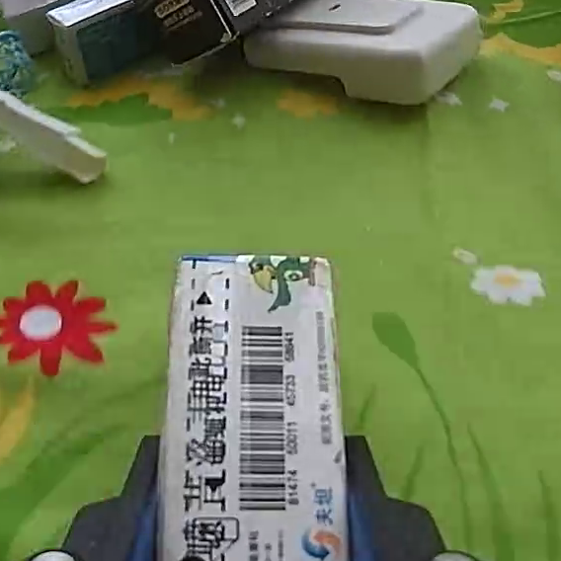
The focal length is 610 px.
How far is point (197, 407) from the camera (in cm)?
11.0
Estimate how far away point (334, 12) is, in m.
0.226
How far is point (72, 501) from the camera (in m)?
0.129
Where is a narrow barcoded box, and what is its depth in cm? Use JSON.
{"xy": [254, 537], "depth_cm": 9.7}
